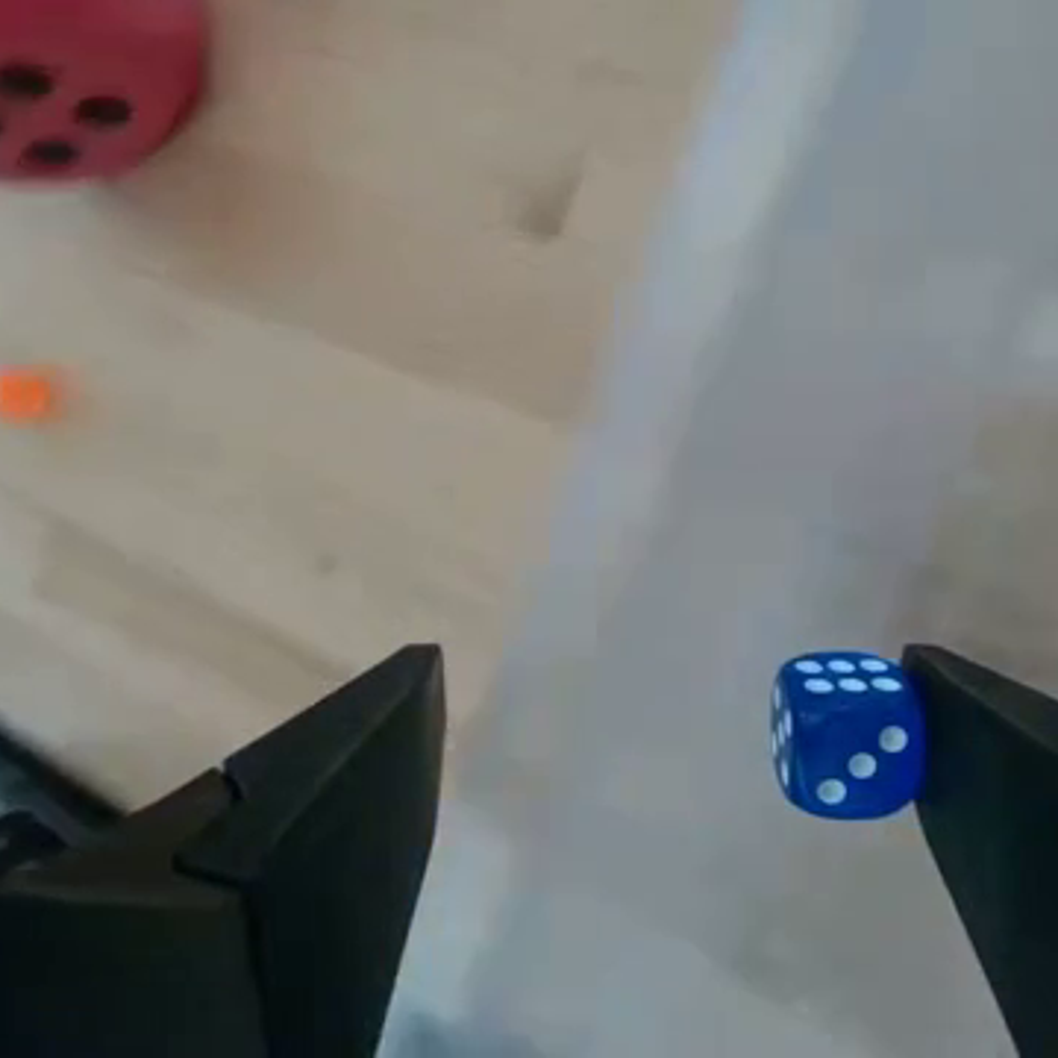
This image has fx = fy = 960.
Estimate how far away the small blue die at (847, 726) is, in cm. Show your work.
Physical span ≈ 1.7 cm
Edges: (847, 653), (847, 818)
Span in pixels = 818 - 653 = 165 px
Distance from the camera = focal length · physical span / span in pixels = 960 · 1.7 / 165 = 9.9 cm
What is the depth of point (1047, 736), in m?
0.08
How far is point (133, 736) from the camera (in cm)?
34.0
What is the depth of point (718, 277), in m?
0.24
